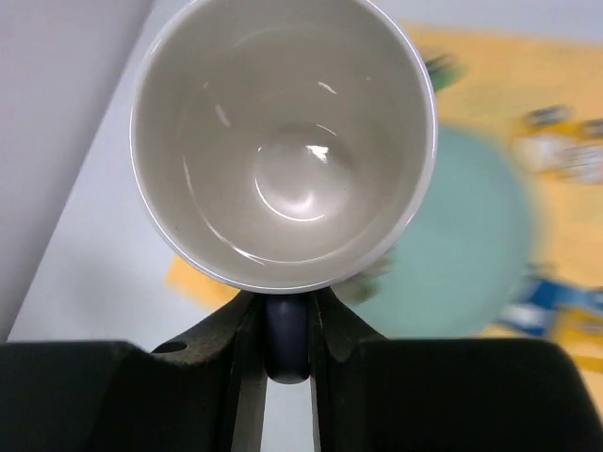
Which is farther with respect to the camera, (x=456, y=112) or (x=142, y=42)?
(x=142, y=42)

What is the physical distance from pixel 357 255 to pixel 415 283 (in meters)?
0.24

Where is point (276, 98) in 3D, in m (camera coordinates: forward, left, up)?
(0.136, 0.010, 0.048)

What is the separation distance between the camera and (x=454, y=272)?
12.40 inches

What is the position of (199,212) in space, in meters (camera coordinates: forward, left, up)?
(0.130, 0.036, 0.006)

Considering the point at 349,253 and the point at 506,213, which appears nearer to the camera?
the point at 349,253

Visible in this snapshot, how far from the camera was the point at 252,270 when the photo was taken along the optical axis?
0.375 feet

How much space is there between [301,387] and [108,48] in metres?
0.58

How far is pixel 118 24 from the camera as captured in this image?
0.58 metres

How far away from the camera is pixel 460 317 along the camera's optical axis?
11.85 inches

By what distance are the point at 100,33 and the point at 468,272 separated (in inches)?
24.47

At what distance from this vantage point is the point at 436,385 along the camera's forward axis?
31mm

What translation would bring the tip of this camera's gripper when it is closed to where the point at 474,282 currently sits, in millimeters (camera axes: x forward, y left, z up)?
(156, -146, -25)

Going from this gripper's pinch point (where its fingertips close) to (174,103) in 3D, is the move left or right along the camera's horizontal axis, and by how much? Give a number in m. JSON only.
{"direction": "left", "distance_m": 0.036}

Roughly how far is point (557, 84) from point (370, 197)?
0.952 ft

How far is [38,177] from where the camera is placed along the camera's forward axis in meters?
0.57

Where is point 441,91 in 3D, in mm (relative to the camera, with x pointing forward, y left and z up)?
(357, -133, 132)

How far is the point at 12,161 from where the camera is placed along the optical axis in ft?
1.76

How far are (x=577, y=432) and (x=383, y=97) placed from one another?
0.11m

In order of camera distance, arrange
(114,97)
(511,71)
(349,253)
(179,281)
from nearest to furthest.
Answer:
(349,253) < (511,71) < (179,281) < (114,97)

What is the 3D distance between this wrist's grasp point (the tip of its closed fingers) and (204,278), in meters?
0.31

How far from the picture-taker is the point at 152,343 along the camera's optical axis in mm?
454

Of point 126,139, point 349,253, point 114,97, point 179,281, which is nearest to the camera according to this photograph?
point 349,253

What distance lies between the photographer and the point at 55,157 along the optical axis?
0.58 m

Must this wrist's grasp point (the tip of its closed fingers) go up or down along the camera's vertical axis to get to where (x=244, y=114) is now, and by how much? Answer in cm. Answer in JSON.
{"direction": "up", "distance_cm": 6.2}

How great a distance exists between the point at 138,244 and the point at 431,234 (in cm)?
37.5

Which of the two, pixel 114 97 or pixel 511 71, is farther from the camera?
pixel 114 97
